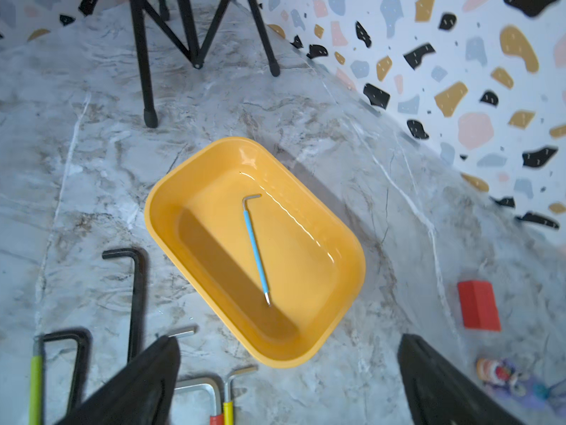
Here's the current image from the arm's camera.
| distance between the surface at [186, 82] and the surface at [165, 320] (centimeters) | 35.7 |
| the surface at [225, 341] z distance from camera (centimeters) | 28.6 |
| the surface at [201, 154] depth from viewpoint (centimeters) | 29.7 |
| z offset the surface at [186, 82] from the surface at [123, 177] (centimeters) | 7.6 |
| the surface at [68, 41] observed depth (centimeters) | 42.4 |
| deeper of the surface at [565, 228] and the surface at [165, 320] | surface at [565, 228] |
